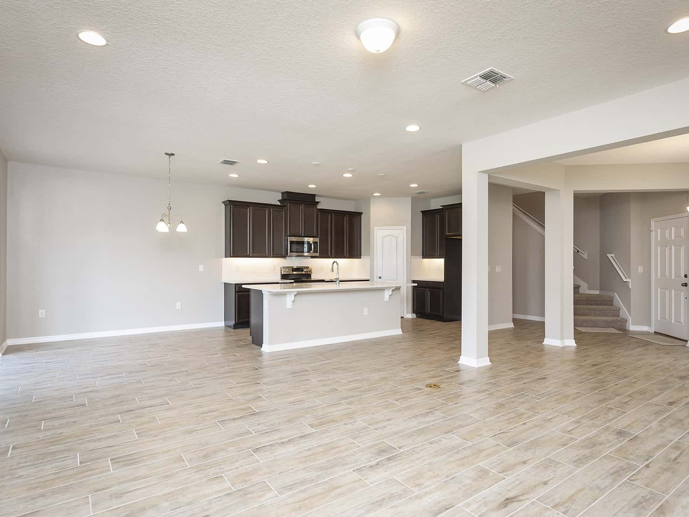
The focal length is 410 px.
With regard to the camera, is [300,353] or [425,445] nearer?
[425,445]

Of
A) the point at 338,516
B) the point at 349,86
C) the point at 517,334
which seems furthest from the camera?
the point at 517,334

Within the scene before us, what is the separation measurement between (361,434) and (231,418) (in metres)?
1.08

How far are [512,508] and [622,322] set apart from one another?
721 centimetres

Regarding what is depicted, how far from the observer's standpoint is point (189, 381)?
4340mm

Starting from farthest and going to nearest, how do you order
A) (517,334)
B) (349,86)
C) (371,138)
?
1. (517,334)
2. (371,138)
3. (349,86)

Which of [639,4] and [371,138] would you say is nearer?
[639,4]

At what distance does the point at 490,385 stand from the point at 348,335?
2.84m

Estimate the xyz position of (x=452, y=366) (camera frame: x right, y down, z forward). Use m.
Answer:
(1.32, 1.31, 4.92)

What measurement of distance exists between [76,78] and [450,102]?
3114 mm

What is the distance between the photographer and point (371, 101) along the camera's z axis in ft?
12.3

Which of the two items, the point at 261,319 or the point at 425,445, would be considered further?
the point at 261,319

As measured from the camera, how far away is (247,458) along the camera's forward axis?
2.63m

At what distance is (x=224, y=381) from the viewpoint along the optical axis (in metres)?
4.32

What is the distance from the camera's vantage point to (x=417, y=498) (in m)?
2.15

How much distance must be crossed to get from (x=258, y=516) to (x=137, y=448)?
4.07 ft

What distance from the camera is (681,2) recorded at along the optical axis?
223cm

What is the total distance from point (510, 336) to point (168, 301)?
6.08m

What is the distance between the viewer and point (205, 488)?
2280mm

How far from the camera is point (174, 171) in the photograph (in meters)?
6.77

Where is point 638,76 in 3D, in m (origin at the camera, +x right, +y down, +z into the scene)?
(2.30, -1.42, 3.14)

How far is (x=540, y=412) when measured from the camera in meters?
3.34

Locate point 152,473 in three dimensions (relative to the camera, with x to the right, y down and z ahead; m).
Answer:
(-1.14, 1.28, 2.46)
